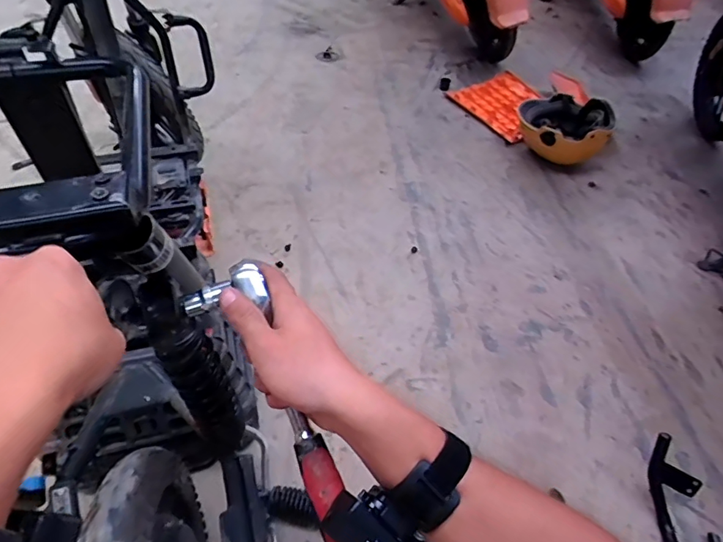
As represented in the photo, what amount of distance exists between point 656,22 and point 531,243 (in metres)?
1.372

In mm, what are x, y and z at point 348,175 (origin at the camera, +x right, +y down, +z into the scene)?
(-35, -271, 1326)

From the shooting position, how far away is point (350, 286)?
107.3cm

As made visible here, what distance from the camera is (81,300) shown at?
0.219 metres

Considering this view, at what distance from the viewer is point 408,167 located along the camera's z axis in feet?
4.482

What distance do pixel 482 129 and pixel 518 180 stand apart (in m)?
0.256

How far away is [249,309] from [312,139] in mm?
1153

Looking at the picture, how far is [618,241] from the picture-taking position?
1.269 m

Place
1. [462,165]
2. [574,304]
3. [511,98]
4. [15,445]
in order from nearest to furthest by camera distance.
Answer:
1. [15,445]
2. [574,304]
3. [462,165]
4. [511,98]

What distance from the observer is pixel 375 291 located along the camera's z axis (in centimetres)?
106.1

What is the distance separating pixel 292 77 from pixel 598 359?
133.0 centimetres

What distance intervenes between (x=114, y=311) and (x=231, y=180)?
1057 millimetres

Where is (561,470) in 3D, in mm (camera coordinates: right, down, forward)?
(363, 361, 850)

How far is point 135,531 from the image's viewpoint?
1.382ft

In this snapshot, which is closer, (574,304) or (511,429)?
(511,429)

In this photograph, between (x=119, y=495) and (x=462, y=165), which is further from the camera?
(x=462, y=165)

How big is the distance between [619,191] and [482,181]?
417 mm

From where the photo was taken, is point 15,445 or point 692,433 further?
point 692,433

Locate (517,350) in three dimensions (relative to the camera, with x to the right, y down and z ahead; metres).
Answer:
(0.332, 0.169, 0.999)

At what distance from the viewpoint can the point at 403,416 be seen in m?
0.312

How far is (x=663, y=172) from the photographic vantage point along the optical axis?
4.842 ft

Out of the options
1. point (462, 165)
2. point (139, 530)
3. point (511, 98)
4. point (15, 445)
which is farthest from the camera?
point (511, 98)

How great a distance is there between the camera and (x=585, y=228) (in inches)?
50.38
